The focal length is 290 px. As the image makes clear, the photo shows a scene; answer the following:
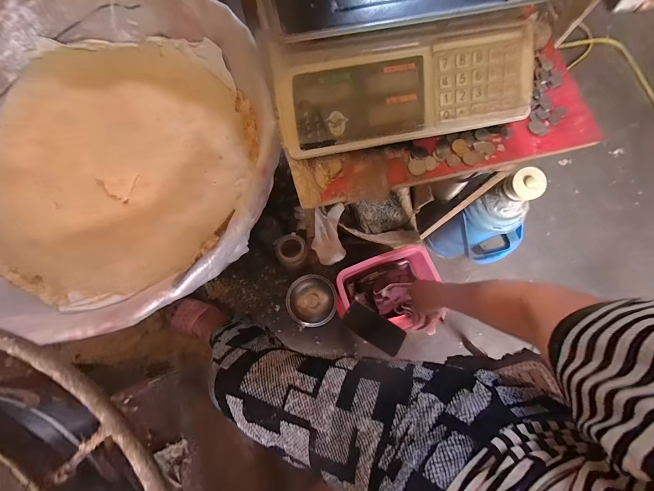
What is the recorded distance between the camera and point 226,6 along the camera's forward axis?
0.619 m

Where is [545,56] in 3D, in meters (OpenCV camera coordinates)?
(0.335, -0.289, 0.448)

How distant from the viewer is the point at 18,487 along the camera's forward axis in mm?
311

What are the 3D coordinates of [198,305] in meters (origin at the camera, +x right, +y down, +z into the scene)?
(-0.379, 0.175, 0.860)

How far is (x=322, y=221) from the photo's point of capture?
0.793 meters

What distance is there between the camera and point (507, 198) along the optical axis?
0.633 metres

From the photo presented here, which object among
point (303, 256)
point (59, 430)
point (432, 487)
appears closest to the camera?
point (432, 487)

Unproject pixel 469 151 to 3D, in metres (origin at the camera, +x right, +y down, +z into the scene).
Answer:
(0.202, -0.133, 0.414)

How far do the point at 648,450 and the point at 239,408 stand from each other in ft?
1.341

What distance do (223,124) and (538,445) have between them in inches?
30.10

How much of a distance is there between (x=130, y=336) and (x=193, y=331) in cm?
21.6

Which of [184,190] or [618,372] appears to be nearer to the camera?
[618,372]

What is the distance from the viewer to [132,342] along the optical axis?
2.853ft

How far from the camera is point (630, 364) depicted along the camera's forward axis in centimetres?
19.1

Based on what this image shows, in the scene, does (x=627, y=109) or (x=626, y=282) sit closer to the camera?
(x=626, y=282)

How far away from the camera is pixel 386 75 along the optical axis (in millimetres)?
362

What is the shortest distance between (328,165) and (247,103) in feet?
1.477

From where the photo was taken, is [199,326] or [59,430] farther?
[199,326]

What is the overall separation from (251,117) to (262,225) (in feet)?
1.034

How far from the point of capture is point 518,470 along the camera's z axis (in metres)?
0.256

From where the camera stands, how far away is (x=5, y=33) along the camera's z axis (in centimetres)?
66.3

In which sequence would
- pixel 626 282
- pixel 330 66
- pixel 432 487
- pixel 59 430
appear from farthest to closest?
pixel 626 282
pixel 59 430
pixel 330 66
pixel 432 487

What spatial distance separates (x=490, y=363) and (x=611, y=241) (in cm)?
88.2
